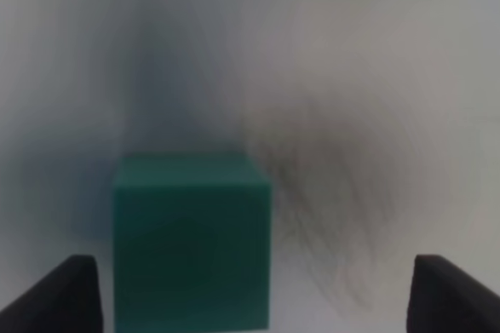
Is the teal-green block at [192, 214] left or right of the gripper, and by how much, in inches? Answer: 0.7 in to the left
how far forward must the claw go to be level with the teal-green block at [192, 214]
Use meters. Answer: 0.011 m
